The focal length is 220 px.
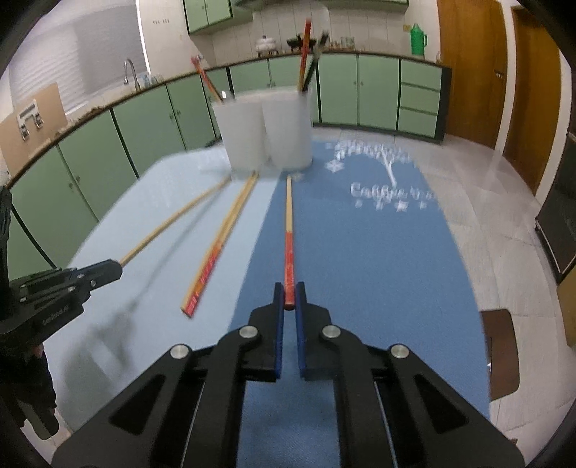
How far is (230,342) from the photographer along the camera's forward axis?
6.8 centimetres

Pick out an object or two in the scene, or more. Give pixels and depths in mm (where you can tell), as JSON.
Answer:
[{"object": "red-and-tan chopstick", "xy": [288, 224]}, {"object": "darker blue mat", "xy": [378, 270], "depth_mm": 193}]

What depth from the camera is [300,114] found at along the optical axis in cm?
27.4

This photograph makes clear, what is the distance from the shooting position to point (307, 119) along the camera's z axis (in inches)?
11.26

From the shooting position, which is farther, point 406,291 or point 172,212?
point 172,212

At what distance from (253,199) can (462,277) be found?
270 millimetres

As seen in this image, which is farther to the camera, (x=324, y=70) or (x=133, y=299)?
(x=324, y=70)

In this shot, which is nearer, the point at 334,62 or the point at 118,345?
the point at 118,345

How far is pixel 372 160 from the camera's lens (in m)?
0.342

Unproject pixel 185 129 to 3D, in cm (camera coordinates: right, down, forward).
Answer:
(-84.8, -87.4, 153.2)

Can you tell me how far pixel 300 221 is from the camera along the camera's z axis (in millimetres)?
252

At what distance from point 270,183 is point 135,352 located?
0.278 metres

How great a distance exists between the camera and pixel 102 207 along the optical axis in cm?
104.7

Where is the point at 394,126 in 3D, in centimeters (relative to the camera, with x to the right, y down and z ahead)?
(96.8, -99.1, 167.0)

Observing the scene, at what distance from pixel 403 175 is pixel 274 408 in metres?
0.340

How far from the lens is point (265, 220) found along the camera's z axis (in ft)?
0.854

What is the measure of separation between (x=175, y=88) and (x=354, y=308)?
189.9cm

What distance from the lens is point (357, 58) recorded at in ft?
4.414
